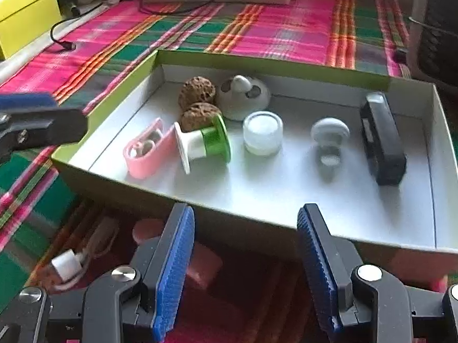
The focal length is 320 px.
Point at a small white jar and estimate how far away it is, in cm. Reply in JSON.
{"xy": [262, 133], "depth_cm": 21.1}
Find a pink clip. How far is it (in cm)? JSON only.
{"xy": [146, 152], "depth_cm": 21.7}
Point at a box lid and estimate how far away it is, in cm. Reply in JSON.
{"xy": [438, 147], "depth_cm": 18.8}
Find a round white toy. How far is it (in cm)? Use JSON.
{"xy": [245, 91], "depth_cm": 24.3}
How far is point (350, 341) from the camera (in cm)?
6.3
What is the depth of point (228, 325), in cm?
13.7
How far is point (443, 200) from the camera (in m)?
0.162
